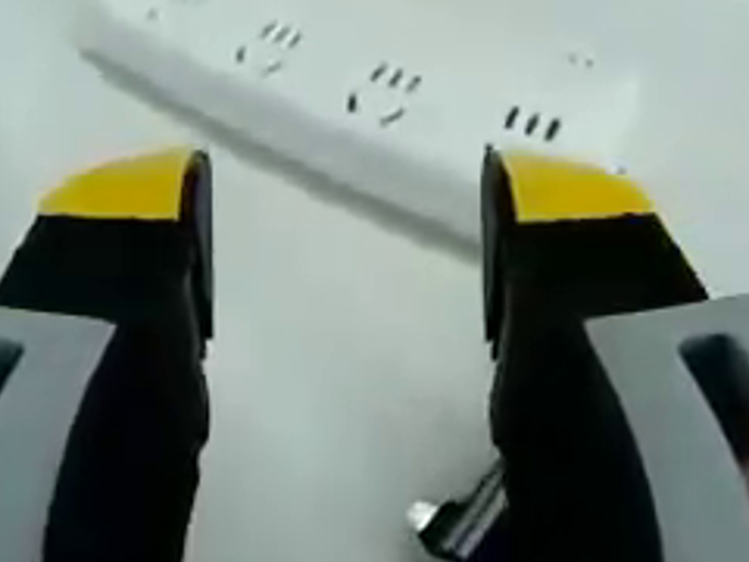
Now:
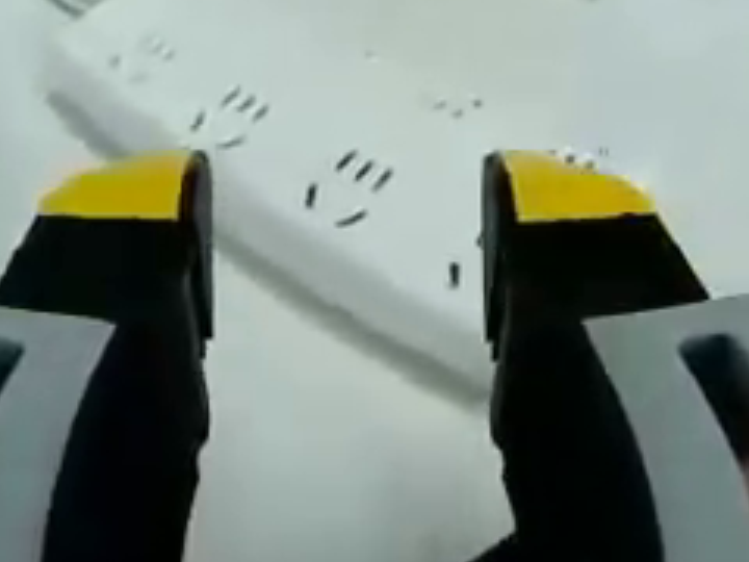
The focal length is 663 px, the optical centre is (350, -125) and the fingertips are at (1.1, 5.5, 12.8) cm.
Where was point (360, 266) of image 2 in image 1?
[396, 155]
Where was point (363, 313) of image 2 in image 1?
[388, 196]
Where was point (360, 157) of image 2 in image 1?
[390, 70]
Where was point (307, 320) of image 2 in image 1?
[330, 204]
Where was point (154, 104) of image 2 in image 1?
[193, 44]
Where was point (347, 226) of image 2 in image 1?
[390, 122]
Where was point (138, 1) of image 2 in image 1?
out of view
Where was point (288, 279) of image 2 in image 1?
[317, 175]
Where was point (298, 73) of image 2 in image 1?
[316, 15]
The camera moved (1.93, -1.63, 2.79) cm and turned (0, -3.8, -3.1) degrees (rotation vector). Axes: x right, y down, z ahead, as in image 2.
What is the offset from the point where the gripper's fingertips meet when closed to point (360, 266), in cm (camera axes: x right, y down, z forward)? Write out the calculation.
In image 1: (396, 155)
Lens distortion: too large to triangulate
Depth ≈ 14.0 cm
Right of the camera ≈ 0.2 cm
Down from the camera ≈ 9.5 cm
Offset = (right, down, depth) − fingertips = (0.2, 9.5, 14.0) − (1.1, 5.5, 12.8) = (-0.9, 4.0, 1.2) cm
Would the fingertips close on that exact spot? no
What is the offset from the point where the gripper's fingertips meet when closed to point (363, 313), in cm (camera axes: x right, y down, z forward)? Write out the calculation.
In image 1: (388, 196)
Lens distortion: too large to triangulate
Depth ≈ 14.0 cm
Right of the camera ≈ 0.3 cm
Down from the camera ≈ 11.0 cm
Offset = (right, down, depth) − fingertips = (0.3, 11.0, 14.0) − (1.1, 5.5, 12.8) = (-0.8, 5.5, 1.2) cm
Would the fingertips close on that exact spot? no
